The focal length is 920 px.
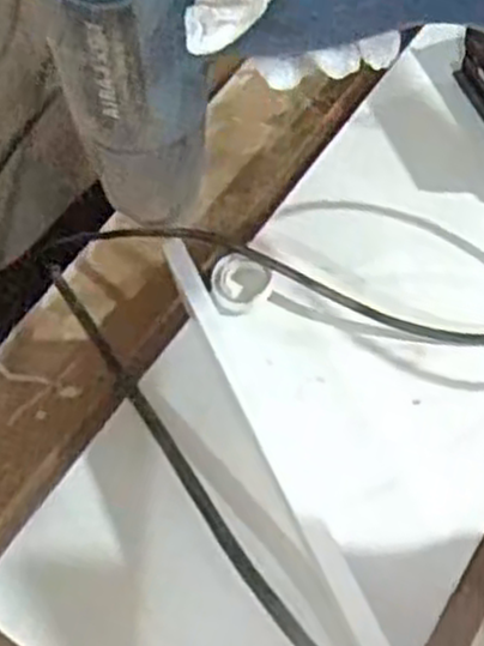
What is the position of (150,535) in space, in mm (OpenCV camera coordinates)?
(-52, 121, 553)

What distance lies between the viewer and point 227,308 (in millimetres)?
621

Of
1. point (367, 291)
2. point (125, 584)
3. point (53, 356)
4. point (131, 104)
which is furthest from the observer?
point (53, 356)

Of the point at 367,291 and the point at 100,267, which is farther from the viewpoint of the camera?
the point at 100,267

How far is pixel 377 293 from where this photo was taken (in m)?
0.620

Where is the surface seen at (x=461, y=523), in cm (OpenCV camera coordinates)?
(12.8, 11.5, 54.1)

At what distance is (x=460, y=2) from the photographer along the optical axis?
0.355 m

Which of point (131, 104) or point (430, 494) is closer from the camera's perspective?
point (131, 104)

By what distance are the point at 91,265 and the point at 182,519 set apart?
243 millimetres

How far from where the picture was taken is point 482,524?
1.767 feet

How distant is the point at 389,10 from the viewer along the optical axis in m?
0.364

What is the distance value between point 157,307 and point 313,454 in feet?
0.631

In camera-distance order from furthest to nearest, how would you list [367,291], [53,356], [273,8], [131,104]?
[53,356]
[367,291]
[131,104]
[273,8]

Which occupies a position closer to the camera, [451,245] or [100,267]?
[451,245]

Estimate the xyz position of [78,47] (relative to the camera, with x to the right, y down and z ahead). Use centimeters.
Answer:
(-6.9, -11.6, 38.1)

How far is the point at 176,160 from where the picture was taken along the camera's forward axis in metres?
0.445

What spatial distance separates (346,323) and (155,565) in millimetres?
189

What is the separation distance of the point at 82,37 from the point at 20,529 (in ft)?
1.028

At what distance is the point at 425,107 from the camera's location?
2.193ft

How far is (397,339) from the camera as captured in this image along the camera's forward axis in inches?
23.43

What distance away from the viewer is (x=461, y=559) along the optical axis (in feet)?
1.738

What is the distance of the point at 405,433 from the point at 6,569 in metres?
0.245

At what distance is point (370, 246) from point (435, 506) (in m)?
0.183
